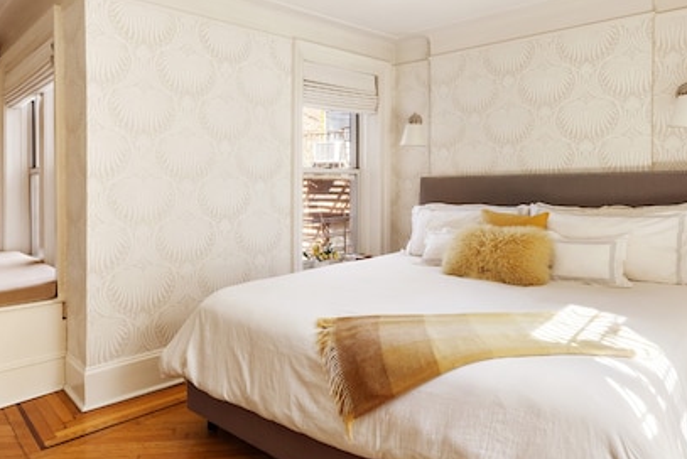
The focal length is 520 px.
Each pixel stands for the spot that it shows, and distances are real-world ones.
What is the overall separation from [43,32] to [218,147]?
4.15ft

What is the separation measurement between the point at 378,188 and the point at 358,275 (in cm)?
168

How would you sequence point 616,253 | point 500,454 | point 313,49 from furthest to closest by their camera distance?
1. point 313,49
2. point 616,253
3. point 500,454

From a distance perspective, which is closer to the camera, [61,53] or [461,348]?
[461,348]

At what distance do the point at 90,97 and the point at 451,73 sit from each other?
101 inches

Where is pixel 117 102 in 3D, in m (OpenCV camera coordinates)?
(-1.22, -0.69, 2.74)

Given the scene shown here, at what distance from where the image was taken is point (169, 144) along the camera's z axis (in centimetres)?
298

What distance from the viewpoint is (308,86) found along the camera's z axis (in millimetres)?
3803

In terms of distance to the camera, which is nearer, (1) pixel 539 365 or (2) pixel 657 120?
(1) pixel 539 365

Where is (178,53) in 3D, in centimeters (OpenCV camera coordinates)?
(-97, -104, 296)

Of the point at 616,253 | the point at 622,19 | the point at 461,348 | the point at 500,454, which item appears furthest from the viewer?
the point at 622,19

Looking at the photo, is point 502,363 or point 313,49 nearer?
point 502,363

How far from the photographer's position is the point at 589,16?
3.19 metres

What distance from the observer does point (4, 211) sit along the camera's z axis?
4189mm

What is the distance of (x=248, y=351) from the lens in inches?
82.9

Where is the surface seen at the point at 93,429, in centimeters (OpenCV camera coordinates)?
(-120, 95, 258)

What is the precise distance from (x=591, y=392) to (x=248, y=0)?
2930 mm

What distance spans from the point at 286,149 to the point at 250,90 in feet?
1.59

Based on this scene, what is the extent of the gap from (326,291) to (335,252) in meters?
1.73

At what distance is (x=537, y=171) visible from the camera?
11.6ft

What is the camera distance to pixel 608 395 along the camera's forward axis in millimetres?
1365

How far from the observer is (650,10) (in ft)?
9.76

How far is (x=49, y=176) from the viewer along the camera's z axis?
377cm
